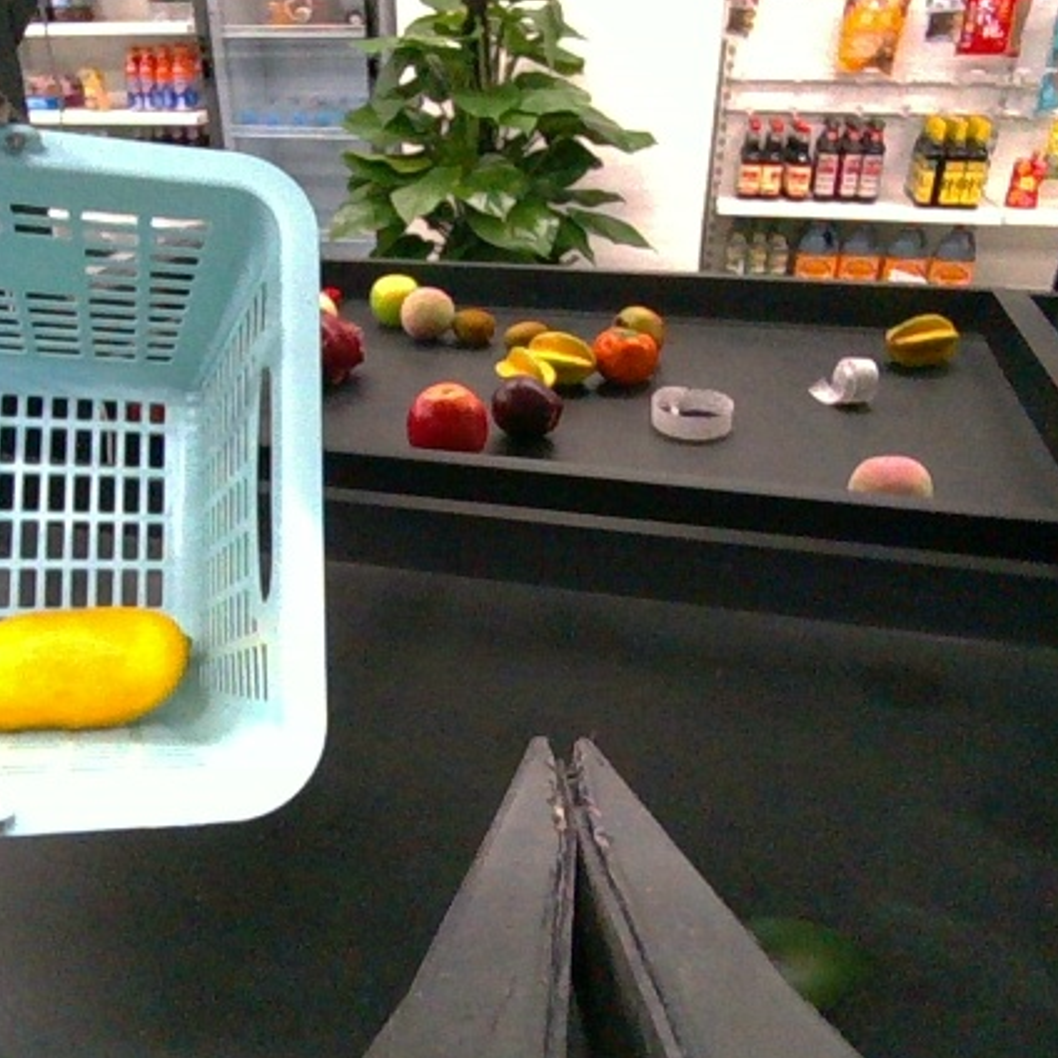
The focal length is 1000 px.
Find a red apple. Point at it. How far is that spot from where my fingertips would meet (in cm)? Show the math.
Where the fingertips would meet: at (533, 761), depth ≈ 10.0 cm
Red apple: at (445, 420), depth ≈ 110.7 cm
Ahead = object depth - fingertip depth = 110.7 - 10.0 = 100.7 cm
Right of the fingertips ≈ -1.9 cm
Down from the fingertips ≈ -15.3 cm
Total distance = sqrt(ahead^2 + right^2 + down^2) = sqrt(100.7^2 + (-1.9)^2 + (-15.3)^2) = 101.9 cm
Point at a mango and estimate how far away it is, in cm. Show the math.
Location: (41, 669)
Edges: (64, 609), (69, 729)
Span in pixels = sqrt((69 - 64)^2 + (729 - 609)^2) = 120 px
Real span ≈ 6.1 cm
Depth = focal length * real span / span in pixels = 1000 * 6.1 / 120 = 50.8 cm
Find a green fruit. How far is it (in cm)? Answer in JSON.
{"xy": [817, 961], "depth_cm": 52.4}
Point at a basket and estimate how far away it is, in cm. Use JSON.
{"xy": [31, 353], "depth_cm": 54.6}
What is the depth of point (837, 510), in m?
0.909
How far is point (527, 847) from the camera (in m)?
0.080
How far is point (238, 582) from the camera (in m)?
0.478
